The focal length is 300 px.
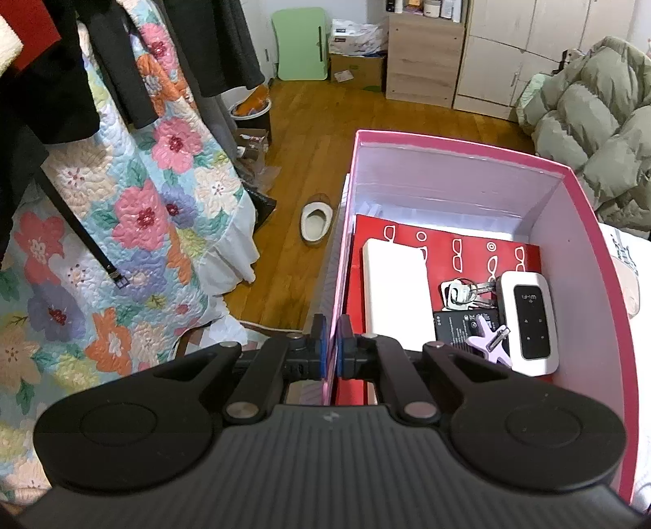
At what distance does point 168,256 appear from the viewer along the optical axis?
2.132 ft

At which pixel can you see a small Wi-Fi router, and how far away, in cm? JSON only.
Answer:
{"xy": [529, 322], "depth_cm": 21.9}

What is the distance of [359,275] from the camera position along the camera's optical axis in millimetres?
232

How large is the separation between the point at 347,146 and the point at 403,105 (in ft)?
1.970

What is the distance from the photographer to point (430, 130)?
62.30 inches

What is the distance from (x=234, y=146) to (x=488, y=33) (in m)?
1.531

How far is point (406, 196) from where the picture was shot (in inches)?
10.73

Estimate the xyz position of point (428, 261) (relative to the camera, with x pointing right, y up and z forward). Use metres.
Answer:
(0.087, -0.006, 0.258)

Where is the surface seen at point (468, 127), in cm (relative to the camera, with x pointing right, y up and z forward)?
(84.7, 76.9, 160.6)

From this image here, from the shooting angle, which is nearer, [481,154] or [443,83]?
[481,154]

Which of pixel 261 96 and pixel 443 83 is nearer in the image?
pixel 261 96

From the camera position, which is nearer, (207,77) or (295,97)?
(207,77)

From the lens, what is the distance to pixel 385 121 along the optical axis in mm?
1637

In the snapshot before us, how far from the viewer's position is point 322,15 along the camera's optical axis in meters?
1.577

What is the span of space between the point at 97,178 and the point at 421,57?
176.4 centimetres

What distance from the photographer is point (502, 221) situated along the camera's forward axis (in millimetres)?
272

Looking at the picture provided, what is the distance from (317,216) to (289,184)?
249 mm

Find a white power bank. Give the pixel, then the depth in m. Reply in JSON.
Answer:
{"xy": [397, 285], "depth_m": 0.220}

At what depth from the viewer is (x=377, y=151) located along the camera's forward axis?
0.238 m

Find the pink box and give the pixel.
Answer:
(598, 261)
